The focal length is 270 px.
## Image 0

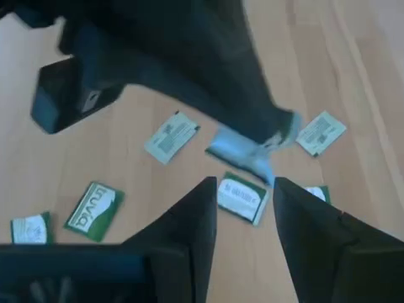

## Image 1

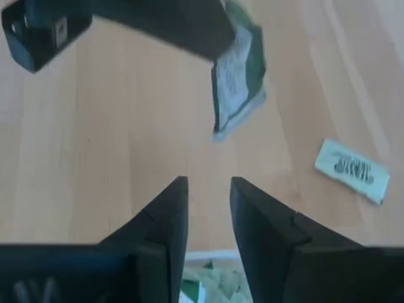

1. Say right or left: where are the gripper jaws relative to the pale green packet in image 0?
left
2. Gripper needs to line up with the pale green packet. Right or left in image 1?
right
